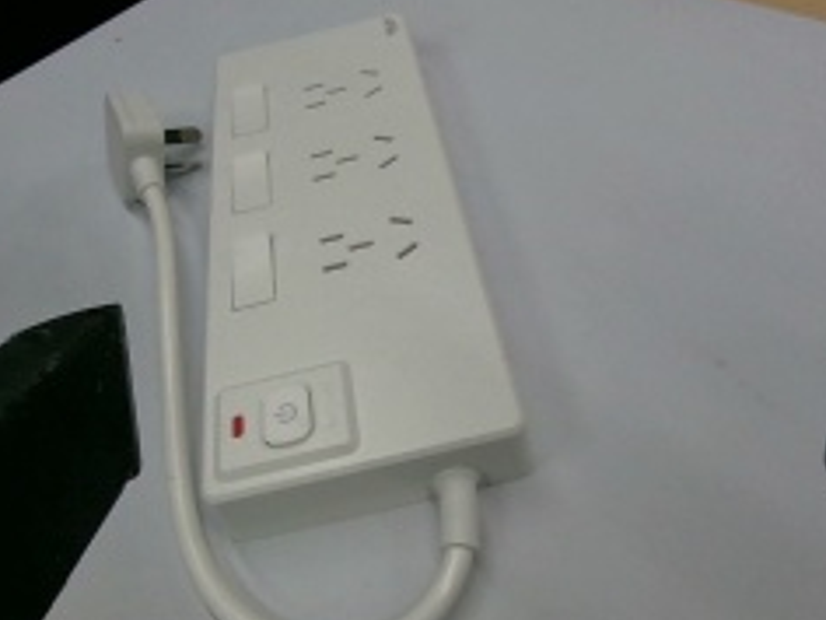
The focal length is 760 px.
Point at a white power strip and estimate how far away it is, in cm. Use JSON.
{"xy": [362, 401], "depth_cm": 20.3}
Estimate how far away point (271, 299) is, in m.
0.23
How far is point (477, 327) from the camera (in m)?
0.21
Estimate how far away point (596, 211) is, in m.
0.27
